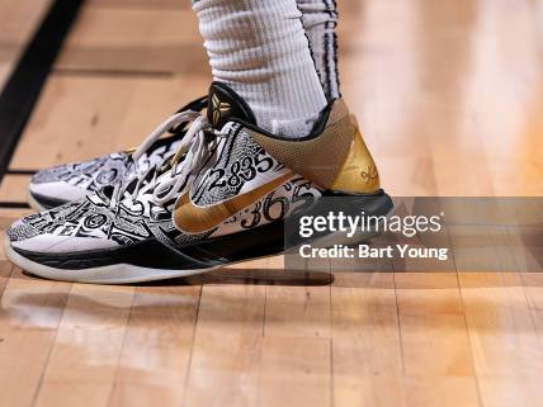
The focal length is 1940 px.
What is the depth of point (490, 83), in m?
2.077
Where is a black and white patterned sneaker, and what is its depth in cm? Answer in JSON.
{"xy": [199, 200], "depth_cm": 153.4}
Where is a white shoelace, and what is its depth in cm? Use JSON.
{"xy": [176, 161], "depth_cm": 156.6}
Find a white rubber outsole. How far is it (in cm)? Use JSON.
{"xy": [100, 271], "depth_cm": 155.1}
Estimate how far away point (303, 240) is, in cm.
155.9
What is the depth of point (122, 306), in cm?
151.7
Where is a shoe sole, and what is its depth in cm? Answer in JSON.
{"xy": [171, 256], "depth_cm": 154.6}
